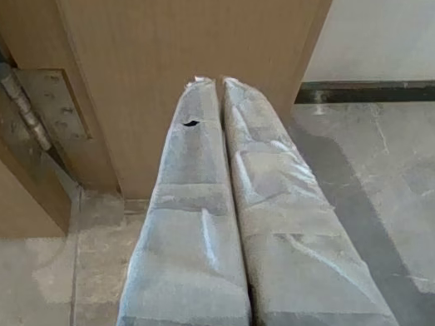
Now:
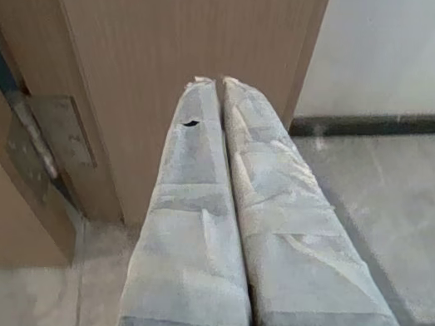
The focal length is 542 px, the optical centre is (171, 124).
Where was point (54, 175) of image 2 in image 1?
[47, 146]
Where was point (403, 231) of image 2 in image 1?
[406, 200]
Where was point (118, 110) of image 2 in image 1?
[112, 84]
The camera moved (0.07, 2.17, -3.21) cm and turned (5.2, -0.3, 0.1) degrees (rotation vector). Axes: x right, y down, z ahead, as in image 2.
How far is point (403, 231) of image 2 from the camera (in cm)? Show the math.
Same point in image 1: (406, 200)
Lens distortion: small
Corrected for the turn = (406, 200) rotated by (-5.2, 0.3, -0.1) degrees = (414, 251)
Shift in y = 251 - 231 = 20 px
Pixels from centre = 251 - 124 = 127 px
Depth = (focal length · move down - pixels from centre · move ahead) / shift = (542 · 2.17 - 127 · (-3.21)) / 20 = (1176.14 - (-407.67)) / 20 = 1583.81 / 20 = 79.2 cm
